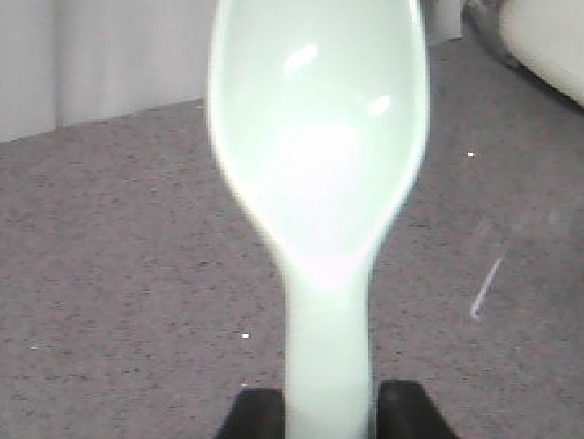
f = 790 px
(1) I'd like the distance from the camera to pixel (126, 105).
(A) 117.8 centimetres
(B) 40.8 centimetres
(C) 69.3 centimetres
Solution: C
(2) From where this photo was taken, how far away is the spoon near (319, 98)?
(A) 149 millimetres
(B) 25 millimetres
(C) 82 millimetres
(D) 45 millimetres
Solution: A
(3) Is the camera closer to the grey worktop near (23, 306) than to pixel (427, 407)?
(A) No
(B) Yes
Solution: A
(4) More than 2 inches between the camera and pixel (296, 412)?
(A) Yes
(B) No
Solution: A
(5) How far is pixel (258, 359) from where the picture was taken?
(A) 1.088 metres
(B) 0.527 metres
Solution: B
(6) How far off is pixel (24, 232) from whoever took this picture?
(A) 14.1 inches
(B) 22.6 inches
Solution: B
